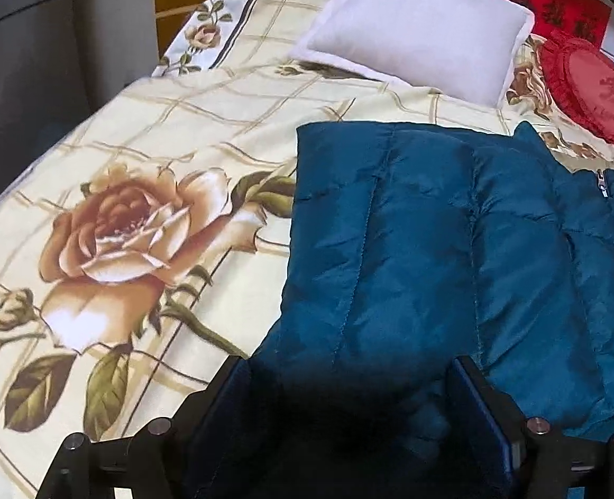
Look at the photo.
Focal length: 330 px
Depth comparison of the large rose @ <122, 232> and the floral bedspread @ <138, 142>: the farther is the floral bedspread.
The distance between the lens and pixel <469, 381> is 8.4 cm.
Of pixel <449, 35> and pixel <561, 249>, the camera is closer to pixel <561, 249>.
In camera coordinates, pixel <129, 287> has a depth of 17.8 cm.
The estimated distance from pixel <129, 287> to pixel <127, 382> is 7.0 cm.
